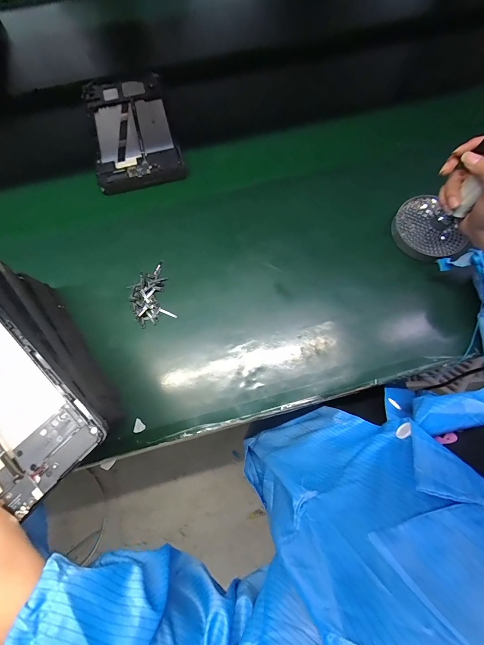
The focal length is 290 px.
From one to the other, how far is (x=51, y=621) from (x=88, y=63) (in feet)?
4.875

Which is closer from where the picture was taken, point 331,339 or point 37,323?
point 37,323

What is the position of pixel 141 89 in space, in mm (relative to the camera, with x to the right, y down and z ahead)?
(-199, -459, 580)

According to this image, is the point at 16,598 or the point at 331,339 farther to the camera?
the point at 331,339

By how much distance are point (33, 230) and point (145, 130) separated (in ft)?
0.916

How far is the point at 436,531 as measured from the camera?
15.5 cm

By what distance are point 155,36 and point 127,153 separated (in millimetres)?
778

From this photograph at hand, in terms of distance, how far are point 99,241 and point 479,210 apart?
60.4 cm

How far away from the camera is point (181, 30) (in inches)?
38.21

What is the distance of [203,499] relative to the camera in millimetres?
1055

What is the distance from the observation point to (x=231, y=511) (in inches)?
40.98

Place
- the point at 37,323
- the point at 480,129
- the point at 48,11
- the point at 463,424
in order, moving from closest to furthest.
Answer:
the point at 463,424 → the point at 37,323 → the point at 480,129 → the point at 48,11

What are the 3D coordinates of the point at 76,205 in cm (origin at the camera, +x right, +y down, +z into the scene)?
(-31.4, -22.1, 55.7)

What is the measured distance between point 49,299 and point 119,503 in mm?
941

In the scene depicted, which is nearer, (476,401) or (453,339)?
(476,401)

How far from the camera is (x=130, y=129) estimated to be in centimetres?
54.7

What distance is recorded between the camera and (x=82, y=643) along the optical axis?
0.581 feet

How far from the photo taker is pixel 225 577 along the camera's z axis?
954mm

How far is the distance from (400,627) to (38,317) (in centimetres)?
41.6

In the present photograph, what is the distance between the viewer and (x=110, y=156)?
53.4cm

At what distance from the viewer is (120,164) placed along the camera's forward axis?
1.724ft

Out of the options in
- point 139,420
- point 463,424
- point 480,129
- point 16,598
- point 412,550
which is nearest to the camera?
point 412,550

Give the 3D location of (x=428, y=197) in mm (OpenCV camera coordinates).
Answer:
(311, -208, 489)
